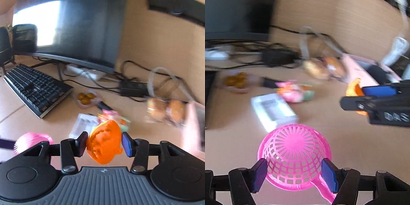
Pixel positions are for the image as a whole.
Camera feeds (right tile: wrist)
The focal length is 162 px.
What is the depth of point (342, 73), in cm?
42.4
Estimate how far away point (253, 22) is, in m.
0.28
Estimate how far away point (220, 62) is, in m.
0.37
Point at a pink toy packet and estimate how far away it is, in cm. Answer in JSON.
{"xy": [290, 91], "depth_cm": 29.5}
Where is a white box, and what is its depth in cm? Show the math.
Position in the image: (274, 111)
Endpoints: (256, 116), (289, 106)
Size in the image = √((289 − 256)² + (116 − 106)²) = 34 px
True size ≈ 5.8 cm
Distance = focal length × true size ÷ size in the image = 162 × 5.8 ÷ 34 = 27.6 cm
